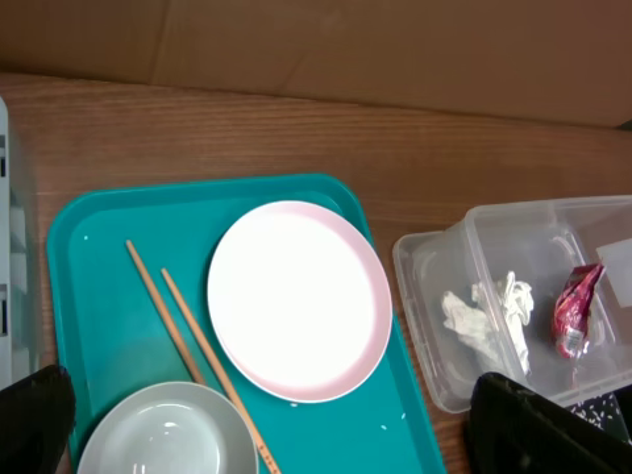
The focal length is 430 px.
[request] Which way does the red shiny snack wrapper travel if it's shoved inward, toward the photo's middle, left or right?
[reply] left
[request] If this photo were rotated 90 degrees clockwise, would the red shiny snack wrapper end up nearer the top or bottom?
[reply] bottom
